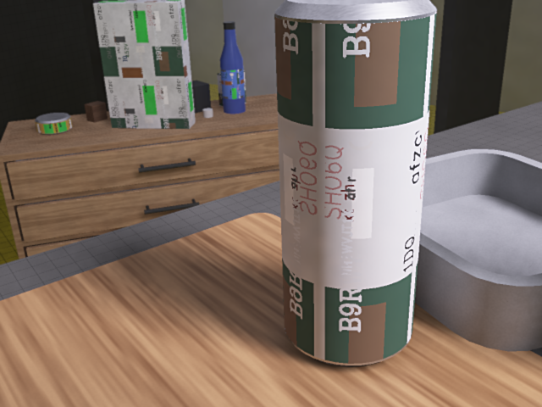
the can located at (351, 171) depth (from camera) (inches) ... 7.6
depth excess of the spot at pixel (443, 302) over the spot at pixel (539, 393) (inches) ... 1.4
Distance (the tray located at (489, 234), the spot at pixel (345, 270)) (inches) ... 5.7
